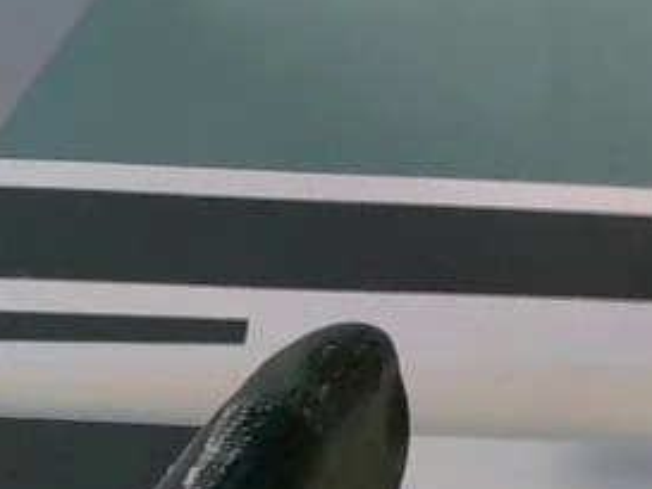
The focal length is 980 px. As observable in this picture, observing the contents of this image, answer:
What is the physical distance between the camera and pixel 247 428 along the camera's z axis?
78 millimetres

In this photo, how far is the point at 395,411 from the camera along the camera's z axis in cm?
9.8

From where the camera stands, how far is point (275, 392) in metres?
0.083

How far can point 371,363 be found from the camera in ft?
0.305
